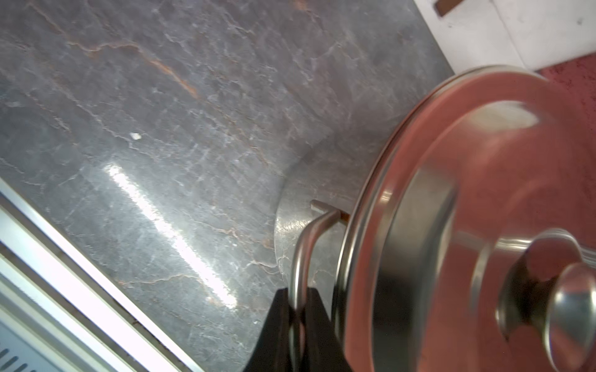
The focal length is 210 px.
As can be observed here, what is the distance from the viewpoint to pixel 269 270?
0.27m

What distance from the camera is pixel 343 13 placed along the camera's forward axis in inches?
10.97

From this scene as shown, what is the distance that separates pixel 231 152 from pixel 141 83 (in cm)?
11.4

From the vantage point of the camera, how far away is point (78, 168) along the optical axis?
0.704 ft

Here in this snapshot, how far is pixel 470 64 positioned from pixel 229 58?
1.119ft

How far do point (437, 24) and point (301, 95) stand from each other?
0.23 metres

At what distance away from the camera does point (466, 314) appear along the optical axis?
0.11 m

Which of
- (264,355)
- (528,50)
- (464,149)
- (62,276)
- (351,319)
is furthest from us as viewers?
(528,50)

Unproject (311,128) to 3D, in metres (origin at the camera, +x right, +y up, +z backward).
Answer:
(0.023, 0.067, -0.277)

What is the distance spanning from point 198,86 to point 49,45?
0.445ft

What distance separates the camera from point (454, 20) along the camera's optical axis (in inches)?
11.14

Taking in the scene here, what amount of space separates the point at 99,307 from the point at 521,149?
39.3 cm

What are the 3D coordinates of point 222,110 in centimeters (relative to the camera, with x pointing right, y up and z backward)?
(-8.5, 7.9, -24.7)

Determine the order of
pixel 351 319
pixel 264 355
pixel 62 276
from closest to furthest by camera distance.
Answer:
pixel 264 355
pixel 351 319
pixel 62 276

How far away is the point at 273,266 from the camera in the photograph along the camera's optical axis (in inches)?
10.81

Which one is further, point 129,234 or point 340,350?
point 129,234

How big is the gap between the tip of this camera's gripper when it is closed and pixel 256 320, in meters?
0.22

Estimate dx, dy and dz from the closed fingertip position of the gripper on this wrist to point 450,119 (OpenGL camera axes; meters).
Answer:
(0.081, 0.081, -0.014)

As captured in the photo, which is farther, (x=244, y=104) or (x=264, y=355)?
(x=244, y=104)

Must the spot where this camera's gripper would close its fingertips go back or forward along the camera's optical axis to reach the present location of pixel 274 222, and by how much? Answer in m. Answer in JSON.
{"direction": "forward", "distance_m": 0.177}

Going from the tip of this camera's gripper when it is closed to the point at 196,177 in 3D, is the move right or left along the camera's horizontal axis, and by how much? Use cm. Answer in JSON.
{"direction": "left", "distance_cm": 11.5}

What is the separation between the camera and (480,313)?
0.11m

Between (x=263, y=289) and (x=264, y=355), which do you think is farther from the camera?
(x=263, y=289)

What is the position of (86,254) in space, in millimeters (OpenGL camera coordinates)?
(-221, -72, -222)

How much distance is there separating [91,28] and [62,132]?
10.2 cm

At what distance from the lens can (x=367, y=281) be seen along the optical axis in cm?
9.1

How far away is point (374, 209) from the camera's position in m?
0.09
